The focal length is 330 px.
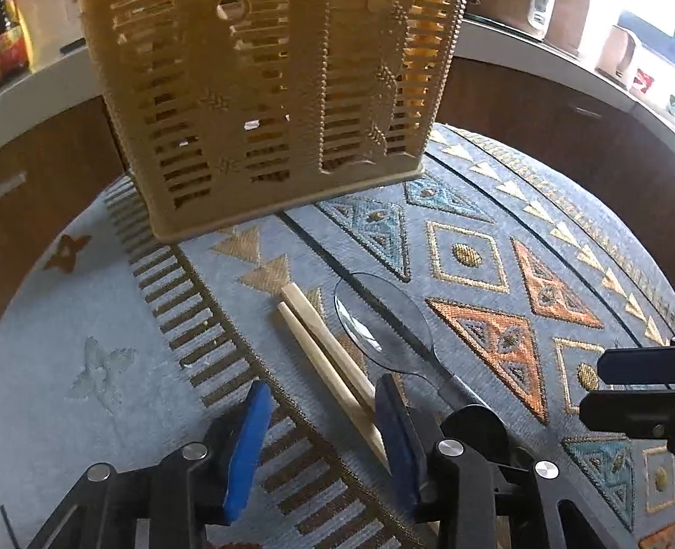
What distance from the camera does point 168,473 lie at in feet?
0.21

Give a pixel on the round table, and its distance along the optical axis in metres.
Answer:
(73, 327), 0.136 metres

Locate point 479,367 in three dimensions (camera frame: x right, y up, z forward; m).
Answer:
(0.068, -0.042, 0.141)

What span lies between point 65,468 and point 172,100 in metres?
0.17

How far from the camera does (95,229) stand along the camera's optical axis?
0.18 metres

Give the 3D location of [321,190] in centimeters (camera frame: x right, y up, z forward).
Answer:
(-0.9, 5.1, 19.9)

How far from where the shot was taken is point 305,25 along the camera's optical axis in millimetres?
113

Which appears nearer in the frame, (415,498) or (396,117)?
(415,498)

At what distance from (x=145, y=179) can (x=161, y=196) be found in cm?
1.5

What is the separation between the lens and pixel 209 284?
0.16m

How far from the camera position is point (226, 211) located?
0.584ft

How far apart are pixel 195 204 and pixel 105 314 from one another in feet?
0.26

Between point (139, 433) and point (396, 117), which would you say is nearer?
point (139, 433)

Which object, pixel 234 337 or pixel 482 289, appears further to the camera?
pixel 482 289

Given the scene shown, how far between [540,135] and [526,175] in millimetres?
381

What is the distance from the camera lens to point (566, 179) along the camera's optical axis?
26.6cm

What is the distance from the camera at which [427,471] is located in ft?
0.23

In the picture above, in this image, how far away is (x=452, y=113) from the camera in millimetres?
404
